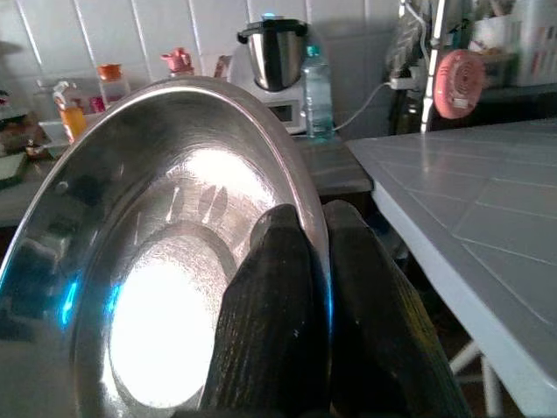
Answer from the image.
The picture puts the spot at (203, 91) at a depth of 11.9 cm.
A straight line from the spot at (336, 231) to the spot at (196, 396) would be 9.3 cm long.
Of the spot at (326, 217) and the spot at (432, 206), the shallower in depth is the spot at (326, 217).
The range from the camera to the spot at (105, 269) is 17.6 cm.
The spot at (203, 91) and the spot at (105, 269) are 10.9 cm apart.
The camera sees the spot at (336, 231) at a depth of 7.7 cm.
